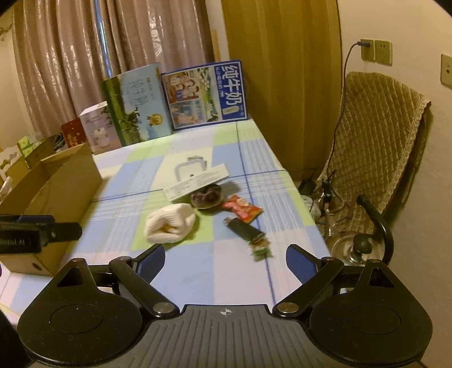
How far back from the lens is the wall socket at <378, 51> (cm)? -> 46.2 cm.
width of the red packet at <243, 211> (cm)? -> 3.5 cm.
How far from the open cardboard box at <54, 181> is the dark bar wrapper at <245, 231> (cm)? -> 39.9 cm.
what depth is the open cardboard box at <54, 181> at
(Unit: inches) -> 13.2 in.
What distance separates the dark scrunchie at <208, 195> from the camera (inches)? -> 14.8 in.
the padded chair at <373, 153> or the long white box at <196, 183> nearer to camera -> The long white box.
